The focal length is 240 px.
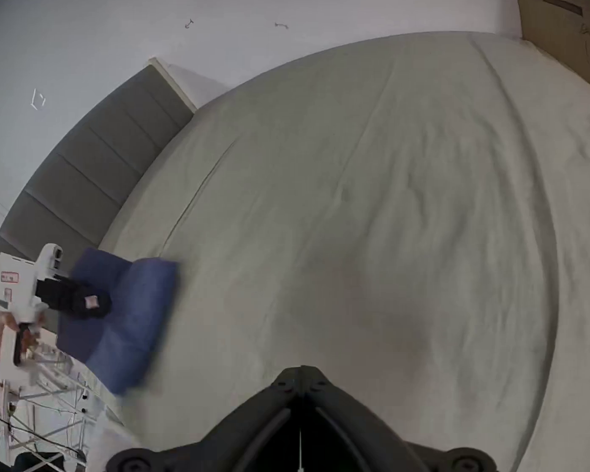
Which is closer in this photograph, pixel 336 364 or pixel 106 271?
pixel 336 364

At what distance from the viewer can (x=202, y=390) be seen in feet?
0.595

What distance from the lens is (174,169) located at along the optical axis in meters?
0.583

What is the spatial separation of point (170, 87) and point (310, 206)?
113.6cm

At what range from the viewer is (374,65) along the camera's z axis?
0.458 metres

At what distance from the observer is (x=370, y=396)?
128 mm

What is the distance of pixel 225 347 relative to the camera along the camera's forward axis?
0.199m

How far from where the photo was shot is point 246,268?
246 mm

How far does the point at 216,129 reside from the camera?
61.0 cm

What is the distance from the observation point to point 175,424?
0.168 m

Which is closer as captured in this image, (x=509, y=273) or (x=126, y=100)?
(x=509, y=273)

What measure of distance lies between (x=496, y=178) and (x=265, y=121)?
0.429 m

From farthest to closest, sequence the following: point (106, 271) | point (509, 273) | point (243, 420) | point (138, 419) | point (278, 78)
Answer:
point (278, 78) → point (106, 271) → point (138, 419) → point (509, 273) → point (243, 420)

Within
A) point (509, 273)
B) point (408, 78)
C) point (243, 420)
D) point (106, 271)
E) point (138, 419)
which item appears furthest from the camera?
point (408, 78)

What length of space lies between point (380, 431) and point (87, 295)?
40.5cm

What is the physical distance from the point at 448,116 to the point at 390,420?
344mm

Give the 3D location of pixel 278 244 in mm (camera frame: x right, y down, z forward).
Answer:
(-16, 9, 244)

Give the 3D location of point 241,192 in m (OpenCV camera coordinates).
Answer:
(-0.077, -0.064, 0.339)

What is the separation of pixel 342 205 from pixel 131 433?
371mm

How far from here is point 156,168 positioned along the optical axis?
2.357 ft

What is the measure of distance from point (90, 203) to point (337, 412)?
91.4 centimetres

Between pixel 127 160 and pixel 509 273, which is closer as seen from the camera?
pixel 509 273

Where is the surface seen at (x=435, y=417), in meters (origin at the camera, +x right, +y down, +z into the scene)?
(0.088, 0.108, 0.101)
